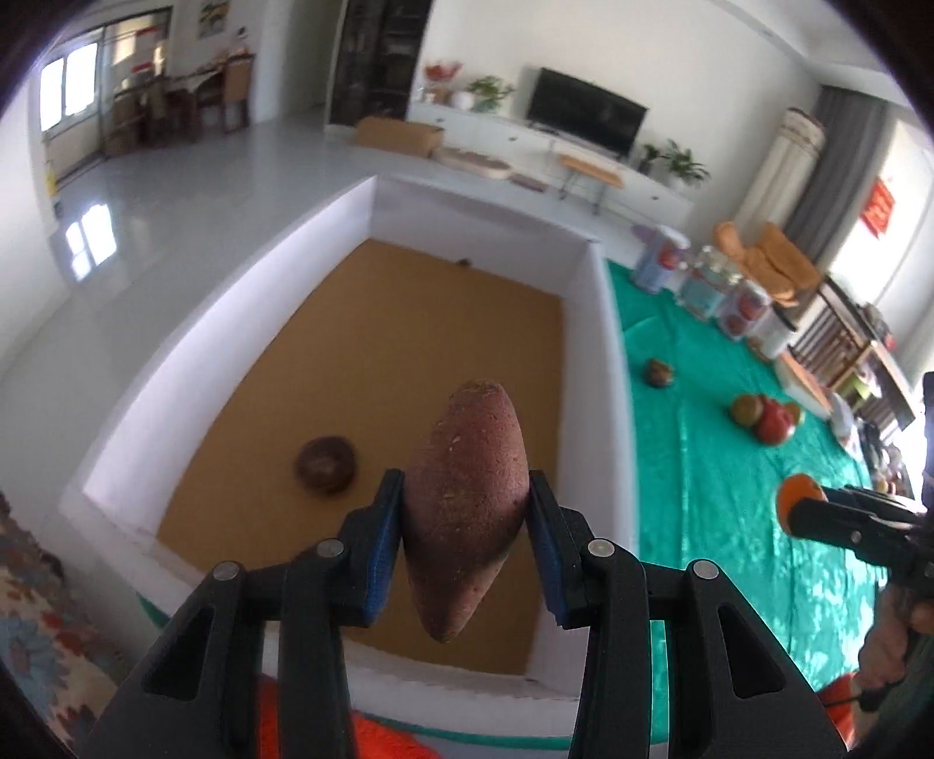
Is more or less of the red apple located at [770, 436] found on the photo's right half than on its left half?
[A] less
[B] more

[B]

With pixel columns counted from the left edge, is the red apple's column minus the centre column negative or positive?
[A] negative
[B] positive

[B]

